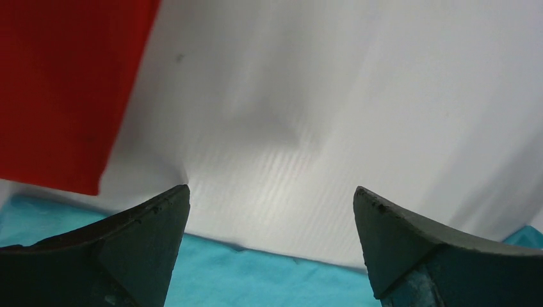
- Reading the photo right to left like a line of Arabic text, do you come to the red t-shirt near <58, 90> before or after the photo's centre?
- after
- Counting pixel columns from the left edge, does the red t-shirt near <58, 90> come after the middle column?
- no
